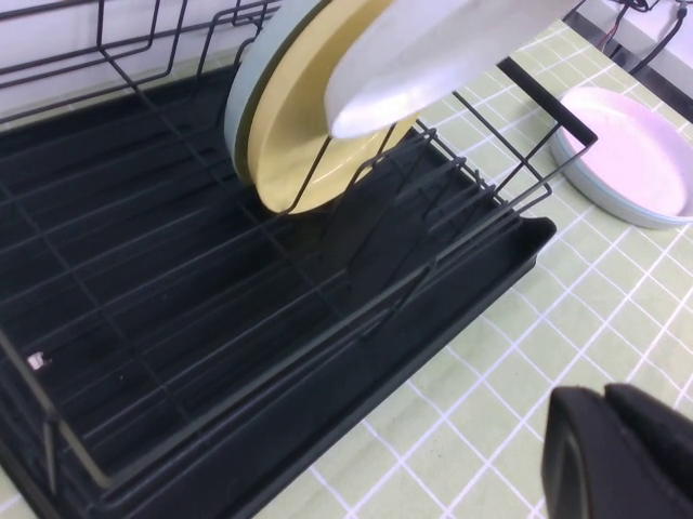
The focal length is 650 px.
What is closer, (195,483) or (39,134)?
(195,483)

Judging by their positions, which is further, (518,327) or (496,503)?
(518,327)

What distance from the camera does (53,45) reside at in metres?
0.441

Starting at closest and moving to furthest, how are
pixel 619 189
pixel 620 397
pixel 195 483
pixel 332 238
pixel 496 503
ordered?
1. pixel 620 397
2. pixel 195 483
3. pixel 496 503
4. pixel 332 238
5. pixel 619 189

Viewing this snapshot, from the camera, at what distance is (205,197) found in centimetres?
45.5

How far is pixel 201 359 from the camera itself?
0.376 m

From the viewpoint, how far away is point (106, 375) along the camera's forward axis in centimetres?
35.4

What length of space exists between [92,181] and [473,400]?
29.1 centimetres

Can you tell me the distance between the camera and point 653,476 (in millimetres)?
80

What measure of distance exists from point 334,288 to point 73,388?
0.573 ft

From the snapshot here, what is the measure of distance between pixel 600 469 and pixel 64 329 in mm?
332

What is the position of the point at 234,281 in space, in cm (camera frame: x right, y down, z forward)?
(-7.0, 0.8, 41.9)

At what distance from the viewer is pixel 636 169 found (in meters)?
0.661

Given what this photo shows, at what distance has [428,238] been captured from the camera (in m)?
0.504

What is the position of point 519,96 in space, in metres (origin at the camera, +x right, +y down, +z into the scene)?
(0.187, -0.183, 0.699)

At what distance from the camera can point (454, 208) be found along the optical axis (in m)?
0.539

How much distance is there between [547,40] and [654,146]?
0.675 ft

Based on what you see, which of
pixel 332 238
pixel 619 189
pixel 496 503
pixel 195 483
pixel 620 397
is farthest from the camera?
pixel 619 189

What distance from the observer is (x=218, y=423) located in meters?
0.353

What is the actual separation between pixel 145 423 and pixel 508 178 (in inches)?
14.21

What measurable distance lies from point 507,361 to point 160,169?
28.0 cm

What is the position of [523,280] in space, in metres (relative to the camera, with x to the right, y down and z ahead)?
(0.145, 0.010, 0.527)
